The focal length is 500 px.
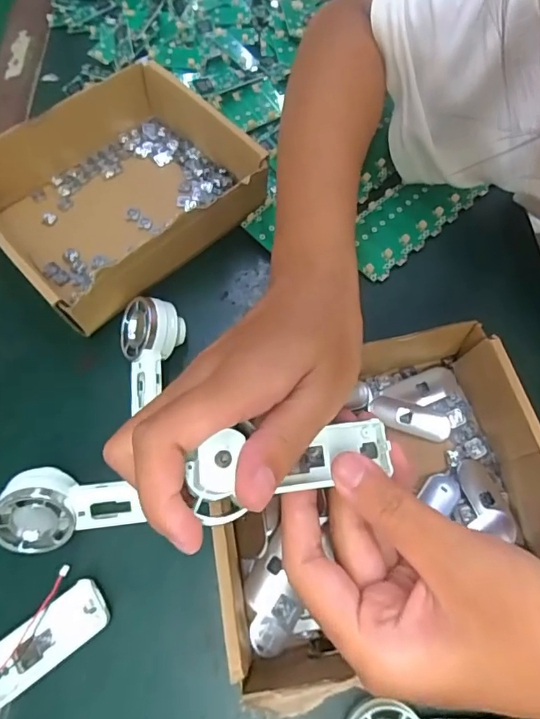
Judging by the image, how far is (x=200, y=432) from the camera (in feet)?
0.579

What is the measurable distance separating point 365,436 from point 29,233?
0.942 feet

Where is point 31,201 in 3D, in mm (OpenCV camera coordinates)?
(-179, -124, 369)

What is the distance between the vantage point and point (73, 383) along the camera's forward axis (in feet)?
1.068

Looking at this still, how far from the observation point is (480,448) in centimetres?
29.8

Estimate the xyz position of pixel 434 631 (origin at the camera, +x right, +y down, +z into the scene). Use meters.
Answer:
(0.056, 0.088, 0.183)

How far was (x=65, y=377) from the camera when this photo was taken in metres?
0.328

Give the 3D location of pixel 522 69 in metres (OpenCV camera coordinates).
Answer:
(0.137, -0.159, 0.243)

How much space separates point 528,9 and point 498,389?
0.644 ft

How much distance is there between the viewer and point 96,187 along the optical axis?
14.64 inches

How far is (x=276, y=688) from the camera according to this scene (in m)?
0.227

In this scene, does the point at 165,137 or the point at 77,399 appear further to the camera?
the point at 165,137

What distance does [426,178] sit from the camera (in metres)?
0.353

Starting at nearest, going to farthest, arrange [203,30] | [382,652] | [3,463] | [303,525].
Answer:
1. [382,652]
2. [303,525]
3. [3,463]
4. [203,30]

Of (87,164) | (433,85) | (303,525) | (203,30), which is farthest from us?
(203,30)

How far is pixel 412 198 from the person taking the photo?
1.197ft

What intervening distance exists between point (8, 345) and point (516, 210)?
380mm

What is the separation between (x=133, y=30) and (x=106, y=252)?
229 millimetres

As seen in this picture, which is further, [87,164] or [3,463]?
[87,164]

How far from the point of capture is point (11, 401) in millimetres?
326

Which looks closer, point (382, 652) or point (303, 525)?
point (382, 652)

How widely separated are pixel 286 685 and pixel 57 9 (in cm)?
56.0

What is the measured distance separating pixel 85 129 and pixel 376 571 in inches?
13.76
